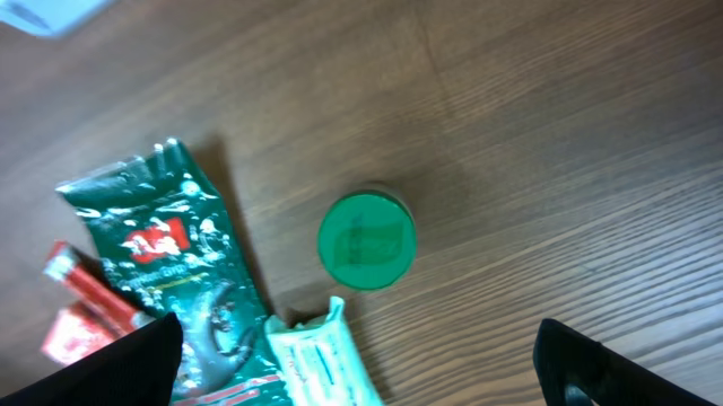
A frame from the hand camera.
Operator: Any idea how wide the green lid is? (Unit: cm)
Robot: 6.4
Operator: Report the depth value at the green lid. (Unit: cm)
Robot: 24.1
Operator: How far is the mint-green packet from where the picture was taken? (Unit: cm)
Robot: 32.5
